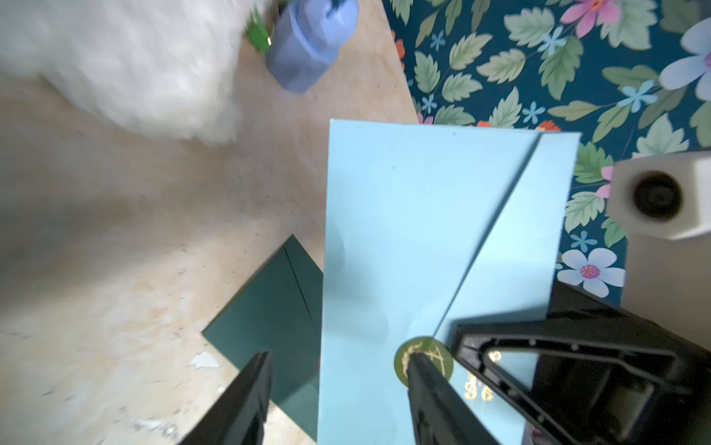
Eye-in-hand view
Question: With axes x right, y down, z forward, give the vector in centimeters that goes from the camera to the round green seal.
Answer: 3.7, 5.1, 11.1

